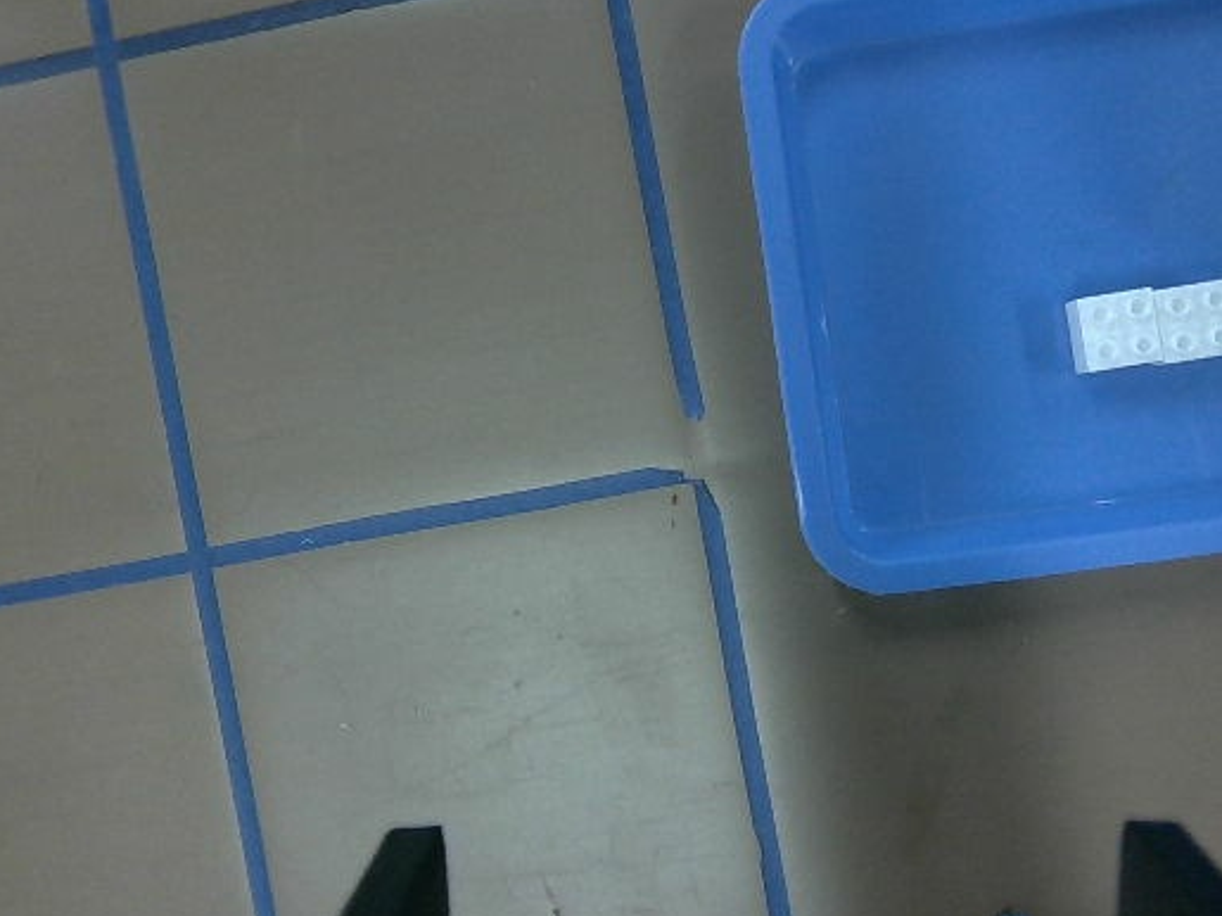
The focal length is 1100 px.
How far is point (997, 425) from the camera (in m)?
0.497
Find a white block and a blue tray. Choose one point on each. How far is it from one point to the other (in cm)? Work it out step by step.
White block: at (1197, 316), depth: about 47.0 cm
Blue tray: at (1007, 129), depth: about 49.2 cm
Gap in the image plane: about 11.5 cm
Depth gap = 49.2 - 47.0 = 2.2 cm
Total distance = sqrt(gap in the image plane^2 + depth gap^2) = sqrt(11.5^2 + 2.2^2) = 11.7 cm
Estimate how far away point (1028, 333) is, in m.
0.495
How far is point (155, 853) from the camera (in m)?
0.524
